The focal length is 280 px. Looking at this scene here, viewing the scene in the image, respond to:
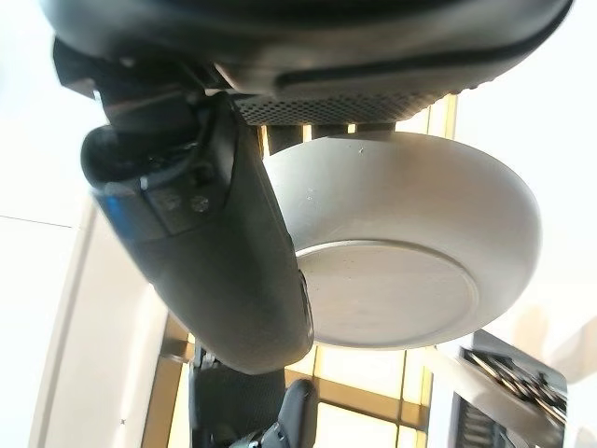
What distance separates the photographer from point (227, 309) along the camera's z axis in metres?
0.072

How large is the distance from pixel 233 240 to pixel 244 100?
35 mm

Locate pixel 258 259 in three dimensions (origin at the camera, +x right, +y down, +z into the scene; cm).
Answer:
(-0.9, 0.6, 6.6)

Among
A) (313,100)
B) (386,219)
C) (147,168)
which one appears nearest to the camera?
(147,168)

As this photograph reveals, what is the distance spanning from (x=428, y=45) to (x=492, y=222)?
10.0 centimetres

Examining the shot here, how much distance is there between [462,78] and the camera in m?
0.053

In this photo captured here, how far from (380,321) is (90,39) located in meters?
0.168

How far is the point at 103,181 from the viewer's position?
0.050 meters

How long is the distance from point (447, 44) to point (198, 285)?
0.067 meters

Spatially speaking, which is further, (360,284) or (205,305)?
(360,284)

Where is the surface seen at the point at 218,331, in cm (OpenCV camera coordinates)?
(-2.2, 2.7, 7.8)

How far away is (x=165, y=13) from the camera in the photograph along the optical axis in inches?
1.59

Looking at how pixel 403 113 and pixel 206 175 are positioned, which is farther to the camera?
pixel 403 113

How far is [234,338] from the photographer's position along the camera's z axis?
8.1 cm

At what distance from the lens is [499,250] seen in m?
0.125

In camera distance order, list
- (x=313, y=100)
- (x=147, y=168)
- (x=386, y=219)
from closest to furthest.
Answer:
(x=147, y=168)
(x=313, y=100)
(x=386, y=219)

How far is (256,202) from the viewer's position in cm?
6.1

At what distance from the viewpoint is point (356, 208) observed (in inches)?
4.36

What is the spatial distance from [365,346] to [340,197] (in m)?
0.128

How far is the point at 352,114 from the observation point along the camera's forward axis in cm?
8.0

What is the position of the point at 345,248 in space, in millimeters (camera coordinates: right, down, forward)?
(20, 6, 117)

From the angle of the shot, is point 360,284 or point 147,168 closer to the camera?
point 147,168

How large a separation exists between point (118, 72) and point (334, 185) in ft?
0.257
